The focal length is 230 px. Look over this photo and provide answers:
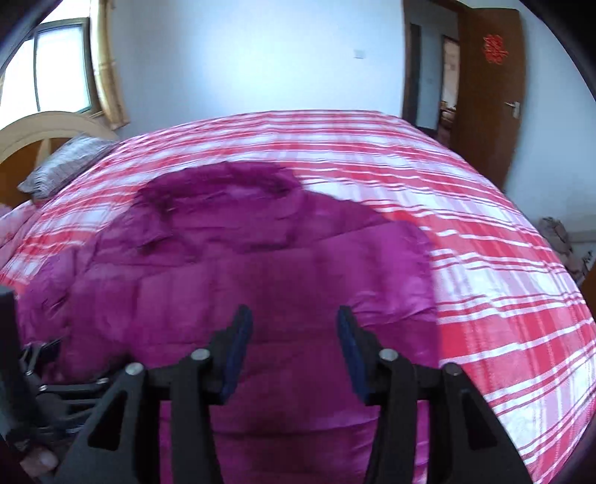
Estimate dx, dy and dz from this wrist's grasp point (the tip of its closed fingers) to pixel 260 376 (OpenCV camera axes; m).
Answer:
(-0.021, 0.042, 0.001)

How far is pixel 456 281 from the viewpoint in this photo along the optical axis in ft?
0.630

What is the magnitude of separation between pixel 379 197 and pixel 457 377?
297 millimetres

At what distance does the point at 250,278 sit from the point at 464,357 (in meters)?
0.198

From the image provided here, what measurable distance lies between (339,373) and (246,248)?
0.146 metres

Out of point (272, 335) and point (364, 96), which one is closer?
point (272, 335)

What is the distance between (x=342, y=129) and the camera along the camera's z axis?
2.048 feet

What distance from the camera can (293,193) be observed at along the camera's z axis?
24.2 centimetres

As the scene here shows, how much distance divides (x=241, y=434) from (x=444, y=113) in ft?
15.594

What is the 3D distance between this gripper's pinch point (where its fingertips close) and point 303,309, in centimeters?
3.8

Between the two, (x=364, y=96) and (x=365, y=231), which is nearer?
(x=365, y=231)

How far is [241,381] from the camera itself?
0.420 ft

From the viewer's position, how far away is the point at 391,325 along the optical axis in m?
0.146

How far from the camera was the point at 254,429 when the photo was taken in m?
0.105

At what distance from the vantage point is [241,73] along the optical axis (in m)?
1.476

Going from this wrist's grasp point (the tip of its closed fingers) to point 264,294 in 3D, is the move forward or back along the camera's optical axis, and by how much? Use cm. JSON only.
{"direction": "forward", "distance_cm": 4.8}

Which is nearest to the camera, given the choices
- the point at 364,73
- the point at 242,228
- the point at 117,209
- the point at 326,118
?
the point at 242,228

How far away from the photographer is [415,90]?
2556mm

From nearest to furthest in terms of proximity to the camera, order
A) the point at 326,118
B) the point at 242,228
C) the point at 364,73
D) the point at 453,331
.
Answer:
the point at 453,331, the point at 242,228, the point at 326,118, the point at 364,73

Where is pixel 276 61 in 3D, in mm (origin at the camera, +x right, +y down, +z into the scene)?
(-125, -1620, 1408)

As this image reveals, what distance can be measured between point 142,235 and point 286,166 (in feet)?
0.922

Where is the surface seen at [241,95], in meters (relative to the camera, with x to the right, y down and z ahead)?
(-0.430, -1.392, 1.615)

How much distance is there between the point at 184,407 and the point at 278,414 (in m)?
0.082

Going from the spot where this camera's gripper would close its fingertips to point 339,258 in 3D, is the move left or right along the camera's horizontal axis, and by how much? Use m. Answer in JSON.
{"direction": "right", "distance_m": 0.040}

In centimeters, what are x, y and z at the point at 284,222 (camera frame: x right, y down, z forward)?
(-0.7, -3.2, 22.5)

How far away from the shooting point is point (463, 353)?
0.449 feet
